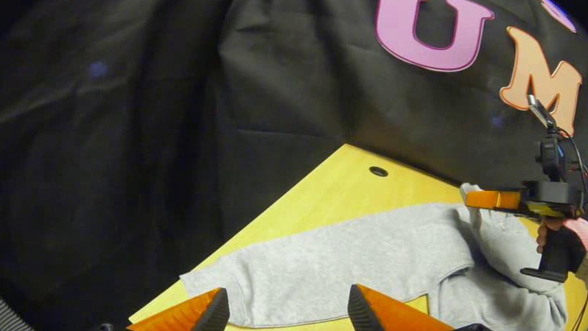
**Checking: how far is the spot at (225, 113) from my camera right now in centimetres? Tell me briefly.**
The depth is 66.3 cm.

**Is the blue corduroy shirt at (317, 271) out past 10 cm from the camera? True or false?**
I can't spot any blue corduroy shirt.

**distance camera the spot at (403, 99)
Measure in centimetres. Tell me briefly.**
58.4 cm, roughly.

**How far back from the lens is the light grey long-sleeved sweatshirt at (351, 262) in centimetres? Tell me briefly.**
It's about 29.5 cm away.

